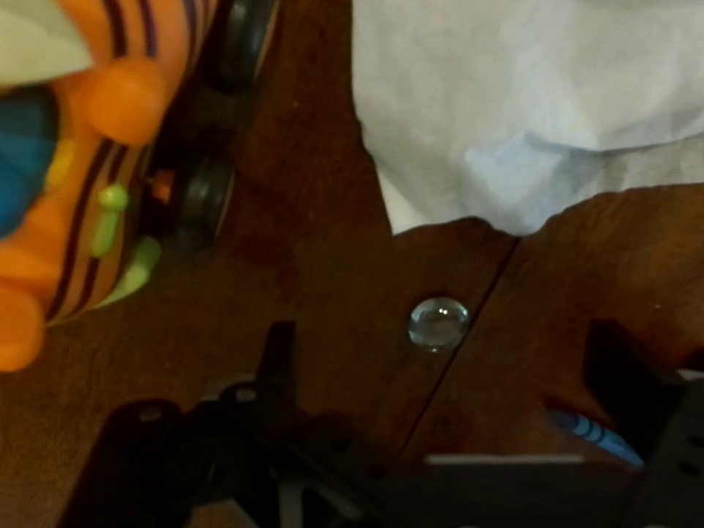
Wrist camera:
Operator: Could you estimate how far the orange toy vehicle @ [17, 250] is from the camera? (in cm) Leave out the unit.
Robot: 10.7
